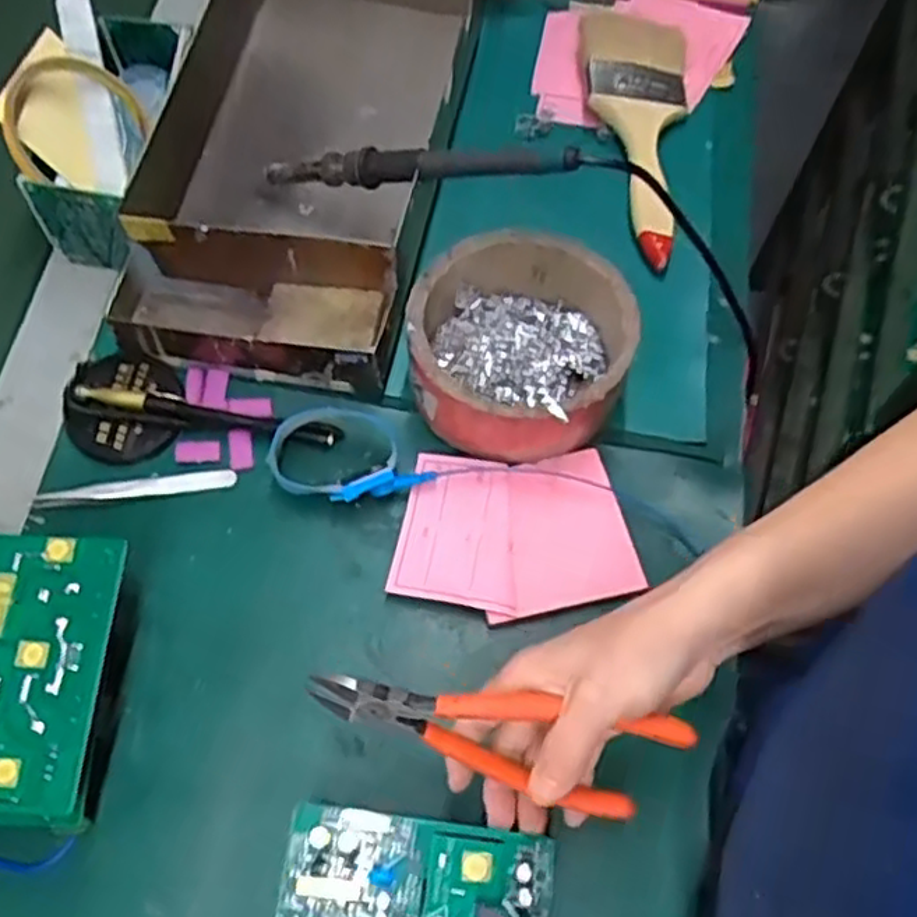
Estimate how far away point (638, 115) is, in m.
0.541
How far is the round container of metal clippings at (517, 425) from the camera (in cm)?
47.7
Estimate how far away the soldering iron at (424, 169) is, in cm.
48.3
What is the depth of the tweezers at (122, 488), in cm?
47.7
